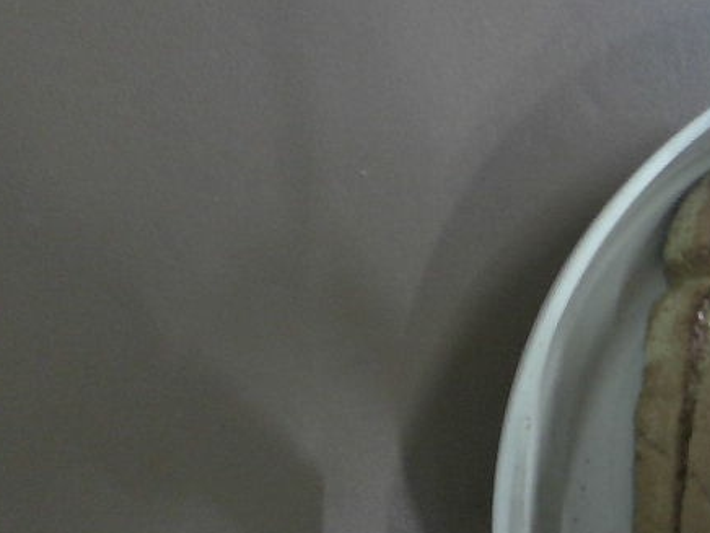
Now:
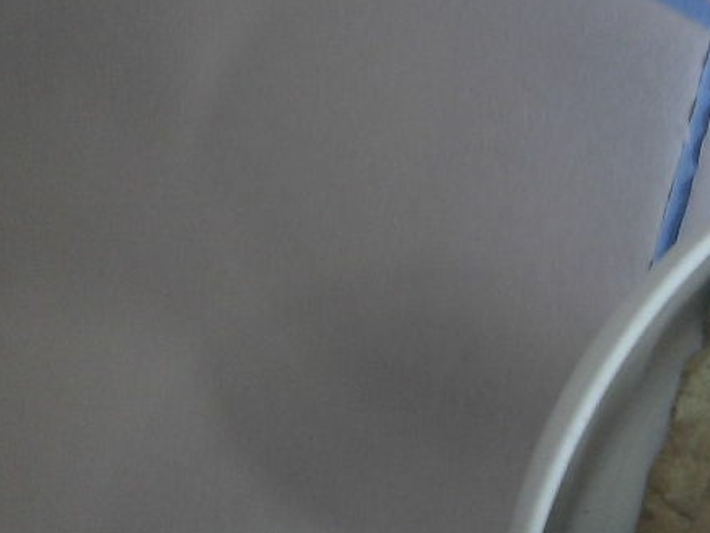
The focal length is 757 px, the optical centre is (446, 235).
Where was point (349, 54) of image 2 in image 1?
out of view
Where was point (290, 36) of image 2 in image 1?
out of view
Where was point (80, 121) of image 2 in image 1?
out of view
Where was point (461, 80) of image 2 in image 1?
out of view
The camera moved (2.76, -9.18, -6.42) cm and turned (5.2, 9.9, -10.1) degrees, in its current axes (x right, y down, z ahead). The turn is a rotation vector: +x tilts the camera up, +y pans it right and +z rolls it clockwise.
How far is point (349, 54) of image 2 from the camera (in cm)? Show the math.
In image 1: out of view, so can't triangulate
Estimated depth ≈ 22.8 cm
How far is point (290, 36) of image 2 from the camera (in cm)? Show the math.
In image 1: out of view, so can't triangulate
Estimated depth ≈ 22.0 cm
